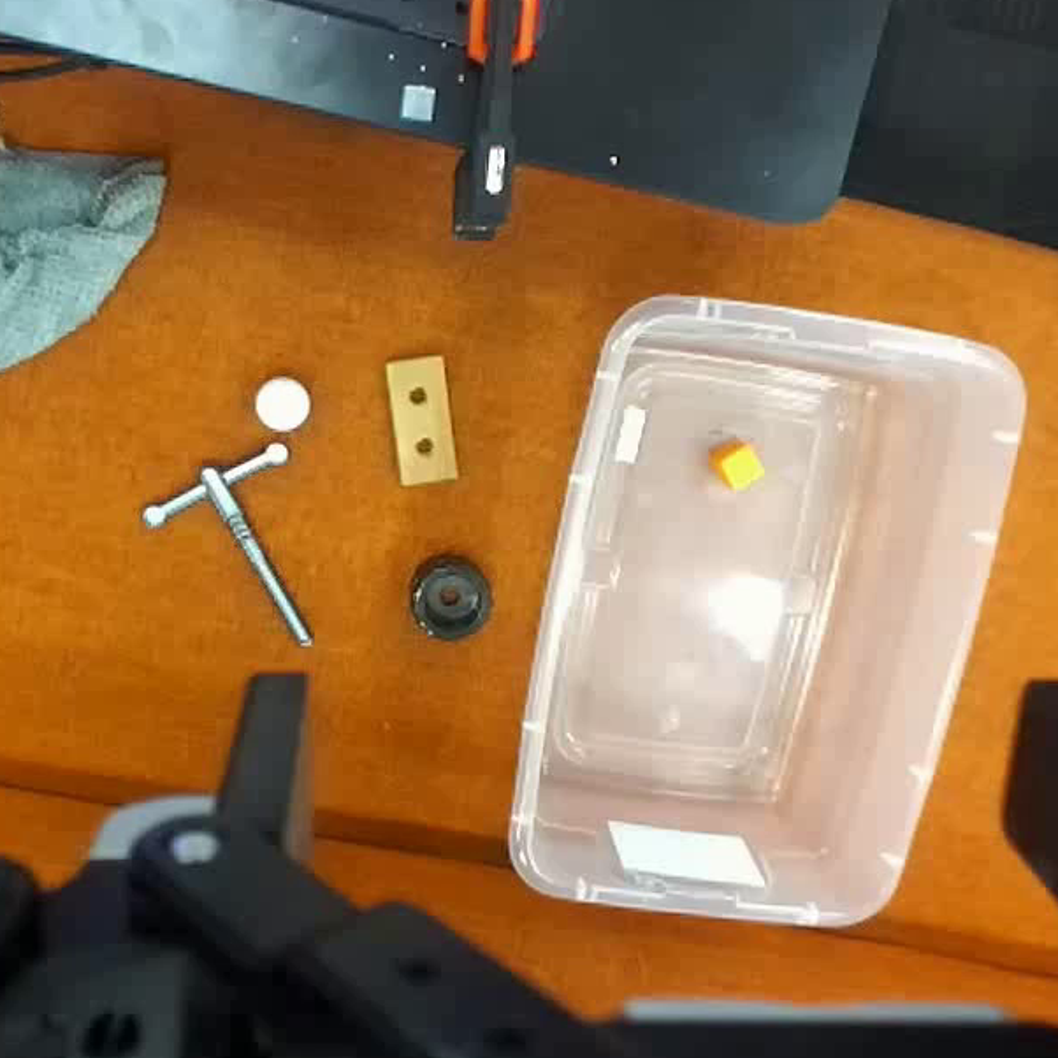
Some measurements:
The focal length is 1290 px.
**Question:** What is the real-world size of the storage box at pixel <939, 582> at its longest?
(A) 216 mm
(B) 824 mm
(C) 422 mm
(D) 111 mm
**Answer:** C

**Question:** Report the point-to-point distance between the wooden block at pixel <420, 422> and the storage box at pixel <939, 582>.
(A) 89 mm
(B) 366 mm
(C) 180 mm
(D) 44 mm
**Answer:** B

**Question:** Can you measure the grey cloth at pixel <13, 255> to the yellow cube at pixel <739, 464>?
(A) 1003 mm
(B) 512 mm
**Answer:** B

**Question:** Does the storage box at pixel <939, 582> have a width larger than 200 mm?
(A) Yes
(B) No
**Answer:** A

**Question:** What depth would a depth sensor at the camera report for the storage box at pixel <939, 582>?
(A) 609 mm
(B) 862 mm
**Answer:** B

